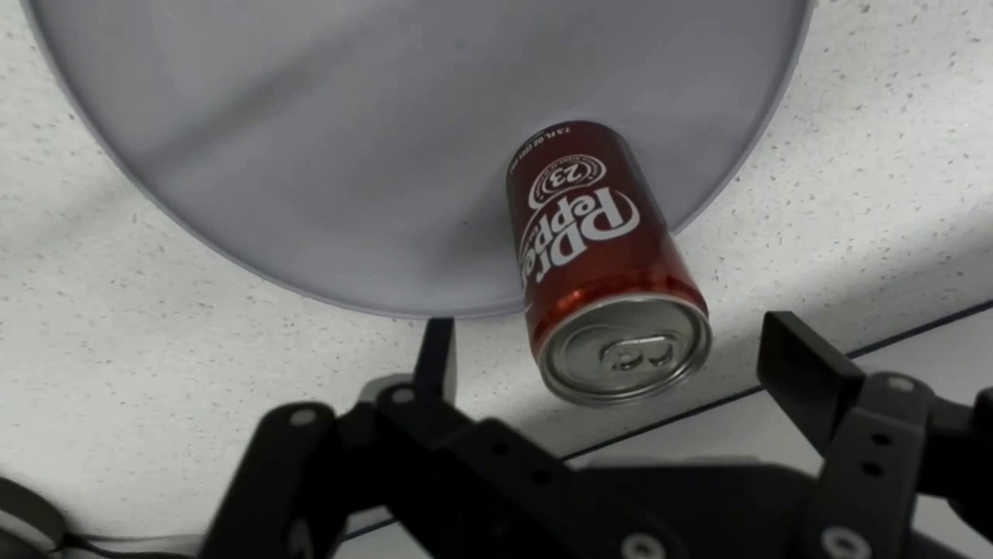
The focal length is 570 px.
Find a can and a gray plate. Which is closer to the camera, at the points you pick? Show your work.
Can: pixel (615, 305), depth ≈ 16.5 cm
Gray plate: pixel (315, 123), depth ≈ 22.9 cm
Comparison: 16.5 < 22.9
Closer to the camera: can
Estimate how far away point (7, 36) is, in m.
0.20
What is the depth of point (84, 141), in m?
0.23
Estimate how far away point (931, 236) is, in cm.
29.3
